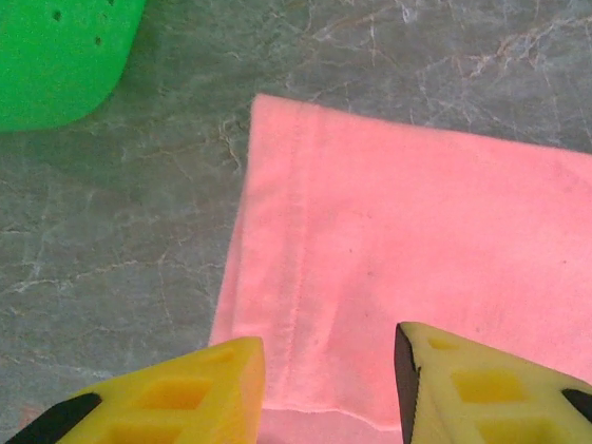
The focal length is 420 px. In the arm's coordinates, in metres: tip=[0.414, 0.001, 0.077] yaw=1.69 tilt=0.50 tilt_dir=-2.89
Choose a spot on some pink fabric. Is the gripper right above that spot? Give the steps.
Pink fabric: at (526, 249)
Going straight down, the gripper lands at: (342, 292)
Error right in the picture ≈ 0.066 m
Error up in the picture ≈ 0.016 m
Picture right, in the arm's axes = (cos(yaw), sin(yaw)) = (cos(1.69), sin(1.69)) = (-0.119, 0.993)
Picture up, in the arm's axes = (-sin(yaw), cos(yaw)) = (-0.993, -0.119)
Move = error right · picture right + error up · picture up = 0.066 · (-0.119, 0.993) + 0.016 · (-0.993, -0.119) = (-0.024, 0.064) m
New position = tip + move = (0.414, 0.001) + (-0.024, 0.064) = (0.390, 0.065) m
Distance to move = √((-0.024)² + 0.064²) = 0.068 m
Lined up (within 0.02 m)? 0.068 ≥ 0.02, so no
